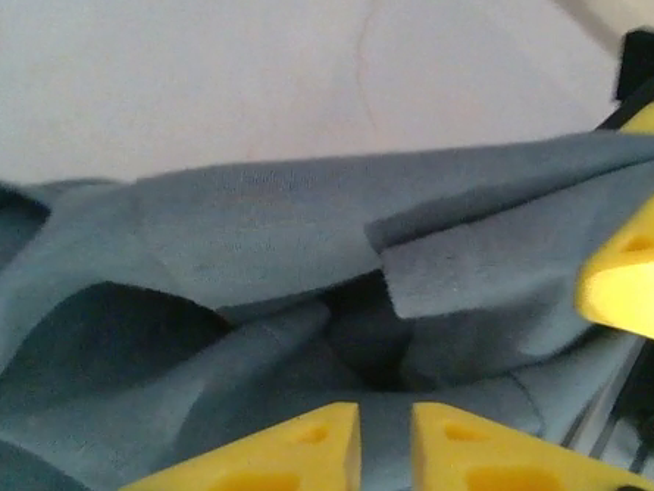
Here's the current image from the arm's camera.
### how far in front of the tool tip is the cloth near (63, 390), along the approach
0.042 m

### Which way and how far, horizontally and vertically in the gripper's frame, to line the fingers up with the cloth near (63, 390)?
0.081 m to the left / 0.030 m down

